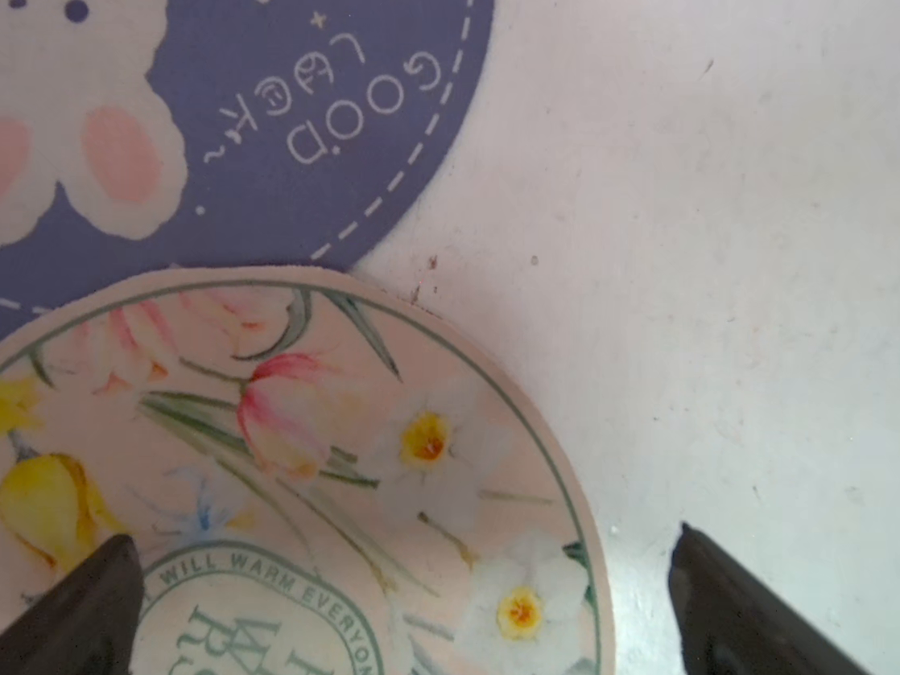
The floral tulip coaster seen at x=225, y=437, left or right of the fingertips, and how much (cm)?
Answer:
left by 3.9 centimeters
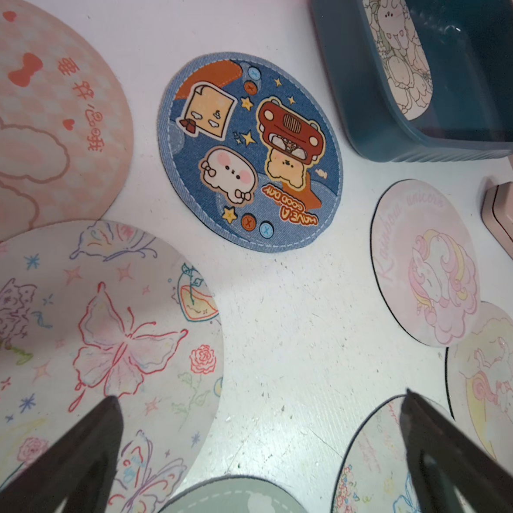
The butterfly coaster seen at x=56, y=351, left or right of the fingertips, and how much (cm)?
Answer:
left by 11.9 centimeters
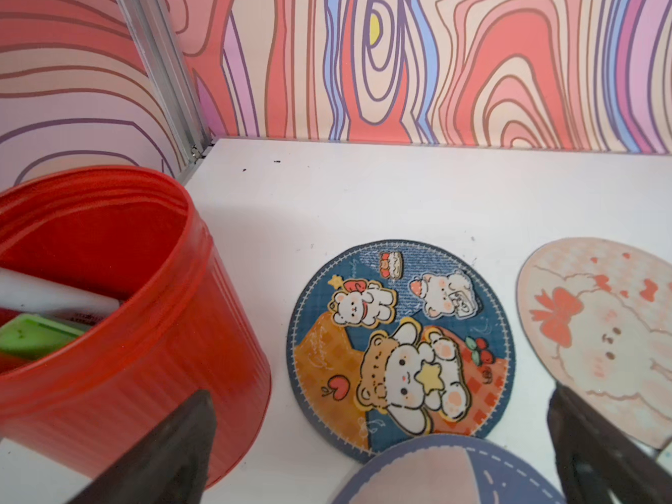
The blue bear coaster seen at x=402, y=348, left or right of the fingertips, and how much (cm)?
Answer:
right by 2.0 centimeters
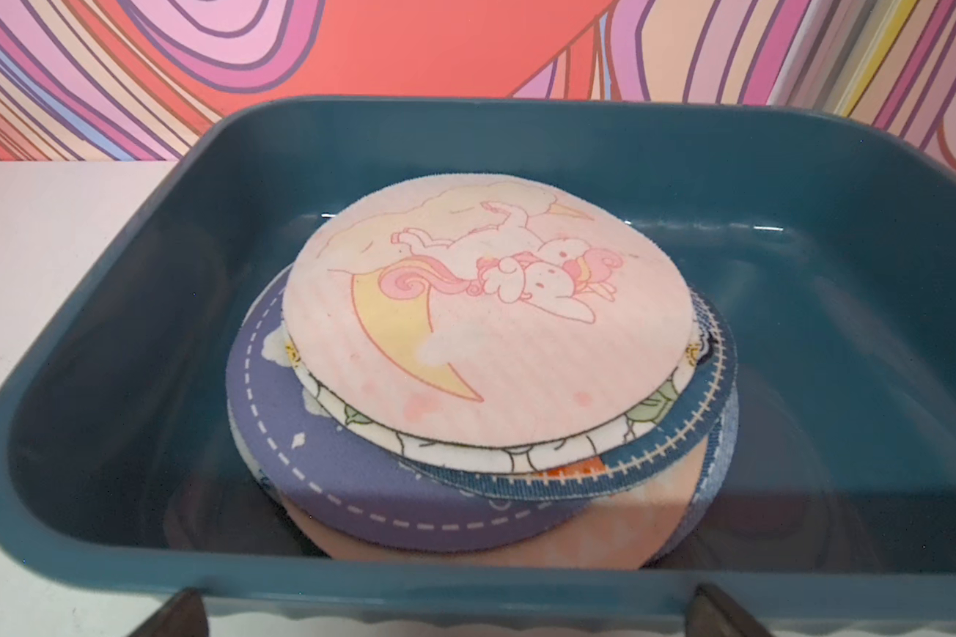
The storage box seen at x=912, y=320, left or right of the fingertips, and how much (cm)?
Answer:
right by 21.7 centimeters
